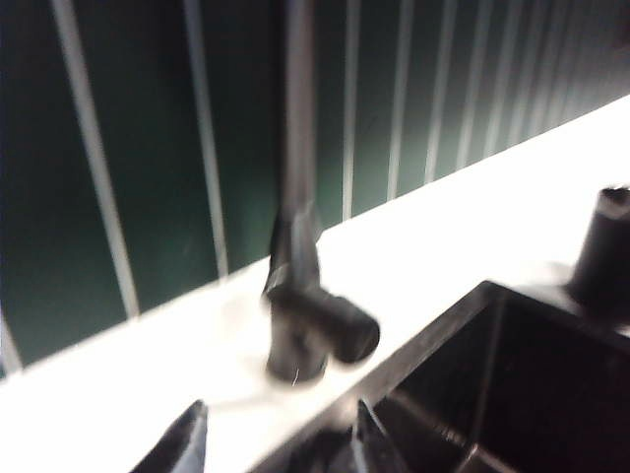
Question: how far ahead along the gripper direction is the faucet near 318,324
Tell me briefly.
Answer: About 15.8 centimeters, forward only.

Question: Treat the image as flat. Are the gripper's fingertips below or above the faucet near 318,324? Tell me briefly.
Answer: The gripper's fingertips appear below the faucet near 318,324 in the image.

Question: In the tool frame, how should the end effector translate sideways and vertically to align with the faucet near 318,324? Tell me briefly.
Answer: It's 0.4 centimeters to the right and 10.8 centimeters down.

